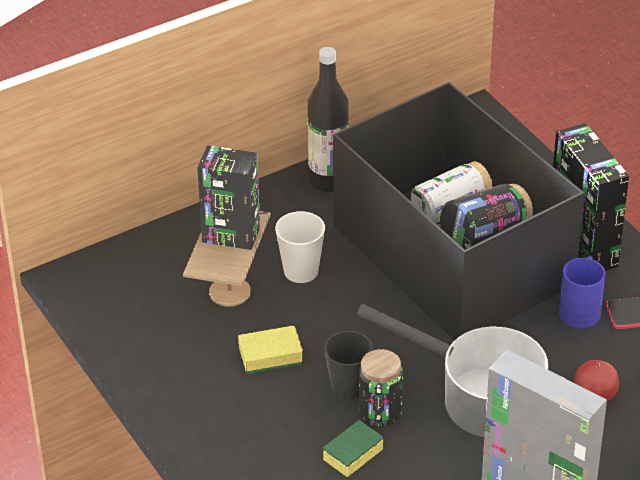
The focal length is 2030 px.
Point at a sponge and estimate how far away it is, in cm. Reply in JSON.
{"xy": [353, 448], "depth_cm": 331.5}
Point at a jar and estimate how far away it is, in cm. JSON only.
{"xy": [380, 388], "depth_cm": 332.1}
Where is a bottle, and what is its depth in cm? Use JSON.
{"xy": [325, 121], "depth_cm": 371.9}
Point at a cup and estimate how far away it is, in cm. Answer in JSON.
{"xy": [346, 362], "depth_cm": 345.7}
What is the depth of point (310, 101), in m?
3.72
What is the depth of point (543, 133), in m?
5.41
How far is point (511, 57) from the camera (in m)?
5.65
